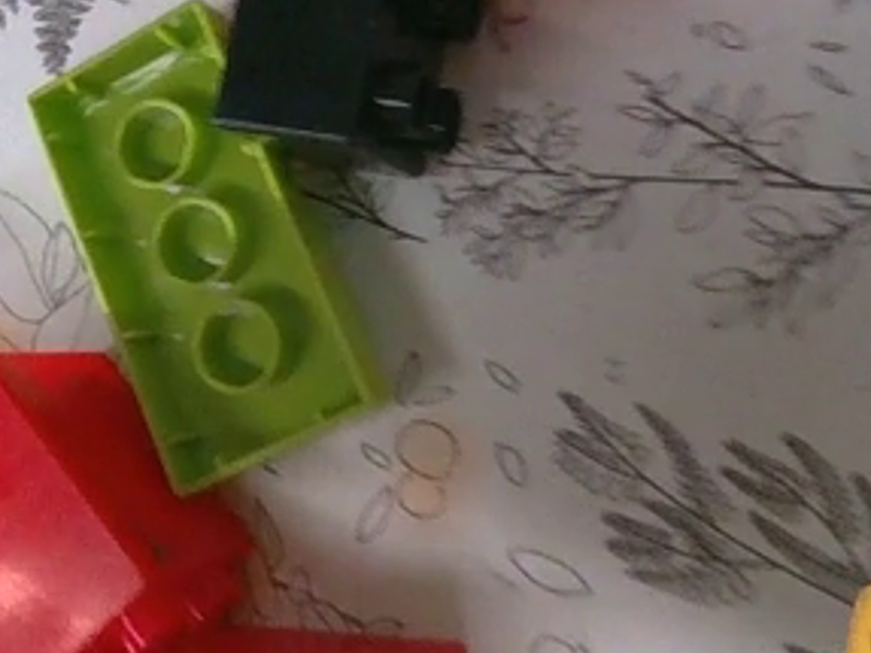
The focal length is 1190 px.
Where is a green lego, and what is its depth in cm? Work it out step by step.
Location: (201, 238)
Edges: (107, 51), (287, 446)
Size in pixels = sqrt((287 - 107)^2 + (446 - 51)^2) = 434 px
Physical size: about 6.3 cm
Distance = focal length * physical size / size in pixels = 1190 * 6.3 / 434 = 17.3 cm
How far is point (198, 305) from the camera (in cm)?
16.9
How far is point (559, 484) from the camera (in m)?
0.160
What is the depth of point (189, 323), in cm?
16.9
